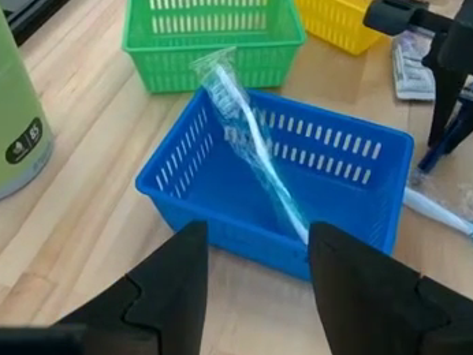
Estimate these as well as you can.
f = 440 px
[request] Which side of centre would the blue basket @ <343, 156> appear on in a copy of this photo wrongly mirrored left-to-right once, right or left?
[reply] Left
[request] Pushing it away from the image centre, which direction does the blue basket @ <343, 156> go: right or left?
[reply] Right
